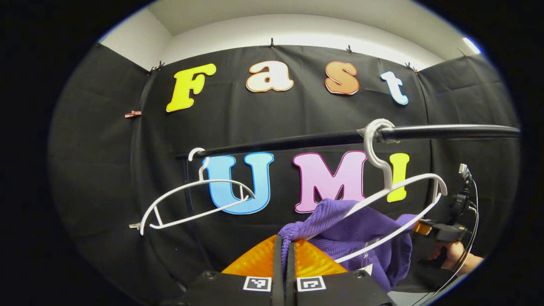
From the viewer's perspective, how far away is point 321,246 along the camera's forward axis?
140mm

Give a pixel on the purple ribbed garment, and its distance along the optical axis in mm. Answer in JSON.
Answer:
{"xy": [364, 231], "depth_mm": 145}

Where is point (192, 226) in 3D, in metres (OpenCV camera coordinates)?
(-0.430, 0.426, 0.683)

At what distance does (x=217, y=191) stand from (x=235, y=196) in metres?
0.10

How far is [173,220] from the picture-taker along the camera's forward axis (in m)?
0.70

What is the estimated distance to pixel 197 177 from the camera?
27.75 inches

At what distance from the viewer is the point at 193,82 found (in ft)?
2.46

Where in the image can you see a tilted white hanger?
(413, 181)

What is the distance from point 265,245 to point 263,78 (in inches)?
32.61

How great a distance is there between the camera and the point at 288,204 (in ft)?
2.13

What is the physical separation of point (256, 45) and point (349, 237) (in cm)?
111.4

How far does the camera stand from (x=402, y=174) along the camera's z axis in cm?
62.2

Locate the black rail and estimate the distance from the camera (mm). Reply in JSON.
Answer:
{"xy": [304, 140], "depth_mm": 206}

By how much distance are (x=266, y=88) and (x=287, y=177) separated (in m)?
0.50

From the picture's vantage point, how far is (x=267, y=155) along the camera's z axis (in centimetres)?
66.6

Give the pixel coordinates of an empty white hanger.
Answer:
[189, 204]

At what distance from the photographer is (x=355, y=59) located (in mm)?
766

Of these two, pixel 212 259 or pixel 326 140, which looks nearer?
pixel 326 140

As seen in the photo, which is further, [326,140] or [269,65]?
[269,65]

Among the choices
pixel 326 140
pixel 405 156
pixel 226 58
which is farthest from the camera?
pixel 226 58

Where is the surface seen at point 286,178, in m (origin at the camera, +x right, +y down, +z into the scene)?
(0.059, 0.119, 0.656)
